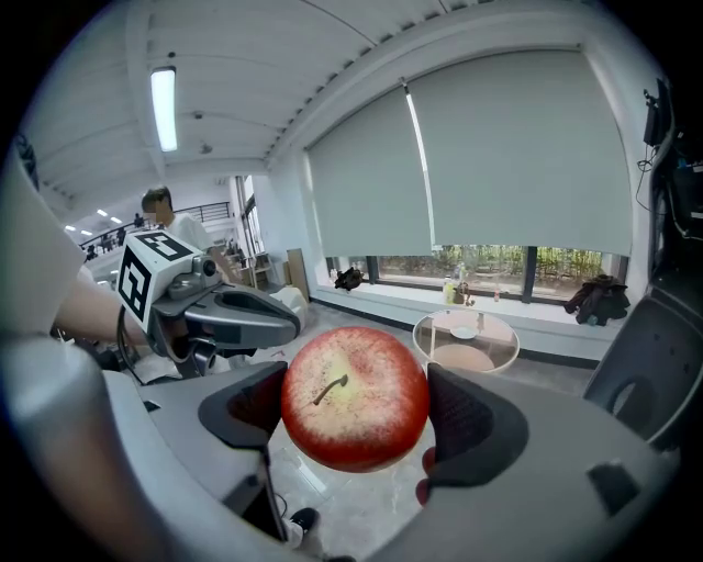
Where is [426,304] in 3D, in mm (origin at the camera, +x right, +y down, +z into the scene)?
(751, 225, 1604)

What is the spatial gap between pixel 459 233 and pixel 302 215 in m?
2.365

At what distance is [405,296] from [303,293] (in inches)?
89.03

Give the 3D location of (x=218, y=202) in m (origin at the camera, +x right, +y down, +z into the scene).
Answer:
(-6.927, -4.118, 6.637)

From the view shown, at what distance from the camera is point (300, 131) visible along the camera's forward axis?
1.949 meters

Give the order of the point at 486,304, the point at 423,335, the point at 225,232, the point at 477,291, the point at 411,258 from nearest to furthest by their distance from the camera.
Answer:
the point at 423,335 < the point at 486,304 < the point at 477,291 < the point at 411,258 < the point at 225,232

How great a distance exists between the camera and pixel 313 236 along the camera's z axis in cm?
279.9

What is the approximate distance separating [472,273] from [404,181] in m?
1.235

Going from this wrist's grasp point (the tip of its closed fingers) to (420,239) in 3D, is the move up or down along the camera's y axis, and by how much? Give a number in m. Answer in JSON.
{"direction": "up", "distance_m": 0.511}

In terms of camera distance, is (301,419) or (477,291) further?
(477,291)

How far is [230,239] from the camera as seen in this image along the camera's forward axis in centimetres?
732.8

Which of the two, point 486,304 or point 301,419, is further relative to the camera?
point 486,304

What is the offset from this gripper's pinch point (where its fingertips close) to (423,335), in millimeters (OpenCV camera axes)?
(464, 290, 898)

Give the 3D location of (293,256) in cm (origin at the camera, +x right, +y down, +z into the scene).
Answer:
(-121.5, -54.0, 327.2)

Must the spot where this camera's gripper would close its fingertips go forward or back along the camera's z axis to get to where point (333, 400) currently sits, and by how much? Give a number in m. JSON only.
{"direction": "back", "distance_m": 0.033}

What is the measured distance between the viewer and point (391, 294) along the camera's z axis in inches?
76.45

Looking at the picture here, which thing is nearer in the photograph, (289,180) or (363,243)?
(363,243)

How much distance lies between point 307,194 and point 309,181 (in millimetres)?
247

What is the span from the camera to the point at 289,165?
2.492 metres

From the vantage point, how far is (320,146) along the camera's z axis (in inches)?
85.33

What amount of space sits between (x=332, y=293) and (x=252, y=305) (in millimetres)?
2586

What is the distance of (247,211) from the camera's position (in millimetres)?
5869

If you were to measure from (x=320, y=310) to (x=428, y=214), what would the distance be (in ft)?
7.503

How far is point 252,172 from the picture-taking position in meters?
2.813

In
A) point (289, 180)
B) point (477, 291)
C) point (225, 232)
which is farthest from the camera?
point (225, 232)

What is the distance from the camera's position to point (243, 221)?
668.0 centimetres

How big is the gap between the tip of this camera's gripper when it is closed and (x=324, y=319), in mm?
2543
